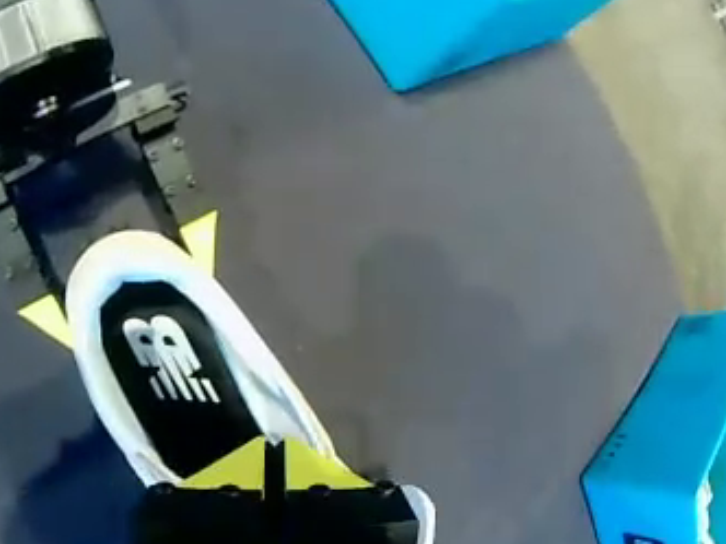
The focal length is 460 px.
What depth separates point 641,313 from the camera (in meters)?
0.487

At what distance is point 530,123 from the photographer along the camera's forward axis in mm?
438

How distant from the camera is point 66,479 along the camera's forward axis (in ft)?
0.705

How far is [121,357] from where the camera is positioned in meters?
0.210

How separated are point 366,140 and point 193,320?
7.68 inches

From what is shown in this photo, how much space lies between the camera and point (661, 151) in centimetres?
59.4

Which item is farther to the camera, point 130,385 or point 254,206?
point 254,206

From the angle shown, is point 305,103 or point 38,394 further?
point 305,103

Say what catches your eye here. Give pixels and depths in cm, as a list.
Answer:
- black insole (171, 368): 22.0 cm

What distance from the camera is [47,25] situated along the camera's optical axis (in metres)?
0.111

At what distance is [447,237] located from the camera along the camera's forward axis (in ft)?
1.188

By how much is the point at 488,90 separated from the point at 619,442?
38.4cm

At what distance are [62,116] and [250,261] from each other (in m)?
0.157

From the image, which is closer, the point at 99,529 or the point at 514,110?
the point at 99,529

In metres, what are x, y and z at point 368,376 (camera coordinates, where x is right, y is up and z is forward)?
(0.005, -0.072, 0.314)

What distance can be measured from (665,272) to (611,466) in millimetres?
287

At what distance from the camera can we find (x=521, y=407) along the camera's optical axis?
375 mm

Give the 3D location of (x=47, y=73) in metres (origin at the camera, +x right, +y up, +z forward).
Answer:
(-0.104, 0.069, 0.118)
